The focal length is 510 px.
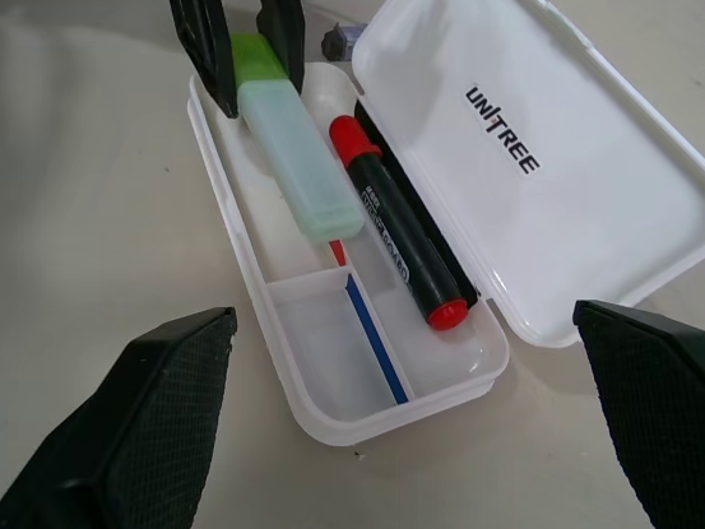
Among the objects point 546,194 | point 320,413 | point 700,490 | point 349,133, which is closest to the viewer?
point 700,490

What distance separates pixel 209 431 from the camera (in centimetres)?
8.7

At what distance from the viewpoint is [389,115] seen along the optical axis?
0.261 meters

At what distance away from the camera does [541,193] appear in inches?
7.91

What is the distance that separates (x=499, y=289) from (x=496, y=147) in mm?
63

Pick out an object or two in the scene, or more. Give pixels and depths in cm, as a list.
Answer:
- pencil case (541,163): 20.3 cm

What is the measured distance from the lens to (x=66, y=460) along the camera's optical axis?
0.056 m

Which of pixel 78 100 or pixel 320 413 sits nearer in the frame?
pixel 320 413

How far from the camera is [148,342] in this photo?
0.075 meters

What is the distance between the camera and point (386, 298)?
207mm

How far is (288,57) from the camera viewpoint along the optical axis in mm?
228

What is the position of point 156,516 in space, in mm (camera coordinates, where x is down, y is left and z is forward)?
(33, 26, 65)

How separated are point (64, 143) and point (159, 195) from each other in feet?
0.176

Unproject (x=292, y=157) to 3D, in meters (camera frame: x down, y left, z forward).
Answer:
(-0.042, 0.023, 0.200)

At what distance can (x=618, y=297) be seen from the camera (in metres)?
0.172

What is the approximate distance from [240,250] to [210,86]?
71 millimetres

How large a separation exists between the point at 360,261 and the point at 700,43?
44.3cm

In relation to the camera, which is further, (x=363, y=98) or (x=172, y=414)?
(x=363, y=98)
